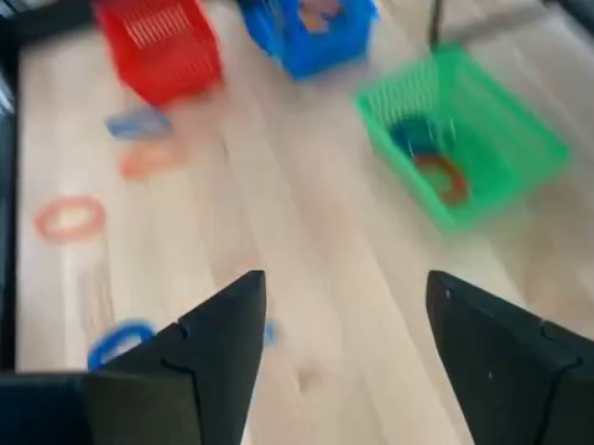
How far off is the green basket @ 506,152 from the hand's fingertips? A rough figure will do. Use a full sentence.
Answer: From the fingertips, the distance to the green basket @ 506,152 comes to 31 centimetres.
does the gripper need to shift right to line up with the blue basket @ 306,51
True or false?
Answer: false
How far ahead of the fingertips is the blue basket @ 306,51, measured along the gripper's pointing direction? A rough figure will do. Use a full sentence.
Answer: In the gripper's forward direction, the gap from the tips to the blue basket @ 306,51 measures 36 centimetres.
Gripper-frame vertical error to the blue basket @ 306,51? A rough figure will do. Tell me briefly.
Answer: It's 7 centimetres up in the gripper's frame.
